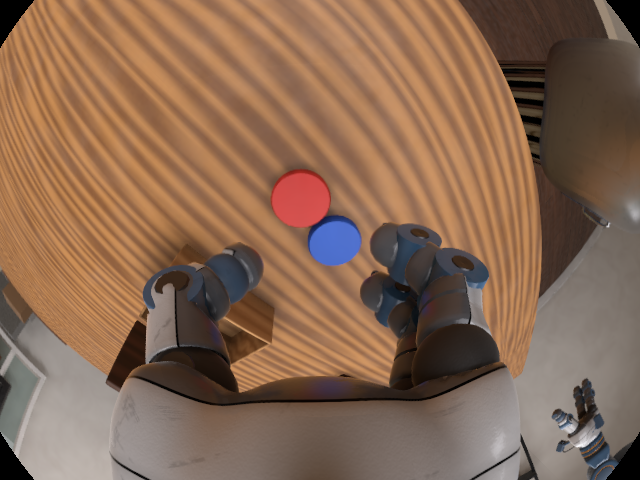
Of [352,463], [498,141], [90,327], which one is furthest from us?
[90,327]

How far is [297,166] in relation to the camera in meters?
0.169

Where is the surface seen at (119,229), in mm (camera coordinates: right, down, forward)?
(-218, -11, 176)

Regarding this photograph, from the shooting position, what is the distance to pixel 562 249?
1.598 metres

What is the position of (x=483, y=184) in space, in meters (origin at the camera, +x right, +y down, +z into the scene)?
(0.170, -0.058, 0.187)

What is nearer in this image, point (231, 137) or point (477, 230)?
point (231, 137)

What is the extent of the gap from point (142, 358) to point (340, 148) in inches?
10.02

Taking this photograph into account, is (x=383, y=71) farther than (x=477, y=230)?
No

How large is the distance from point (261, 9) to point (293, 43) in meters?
0.042

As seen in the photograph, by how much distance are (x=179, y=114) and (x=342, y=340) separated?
0.315 meters

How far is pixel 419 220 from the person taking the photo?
0.202 m

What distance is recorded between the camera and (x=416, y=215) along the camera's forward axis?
0.653ft

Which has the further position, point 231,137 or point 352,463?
point 231,137

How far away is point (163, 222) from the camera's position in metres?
0.180

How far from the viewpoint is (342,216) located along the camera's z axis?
0.630 ft

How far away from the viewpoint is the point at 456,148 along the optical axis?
0.549ft

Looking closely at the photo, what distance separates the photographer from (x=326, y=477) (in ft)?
0.056

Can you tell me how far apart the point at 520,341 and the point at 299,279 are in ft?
2.360

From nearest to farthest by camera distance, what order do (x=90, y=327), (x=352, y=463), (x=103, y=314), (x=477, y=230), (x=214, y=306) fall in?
1. (x=352, y=463)
2. (x=214, y=306)
3. (x=477, y=230)
4. (x=103, y=314)
5. (x=90, y=327)

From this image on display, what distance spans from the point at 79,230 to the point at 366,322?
397 millimetres

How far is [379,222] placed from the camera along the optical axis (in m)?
0.200

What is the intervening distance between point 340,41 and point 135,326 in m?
0.313

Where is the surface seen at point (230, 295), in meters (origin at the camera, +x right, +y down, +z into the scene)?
(-0.038, 0.023, 0.088)
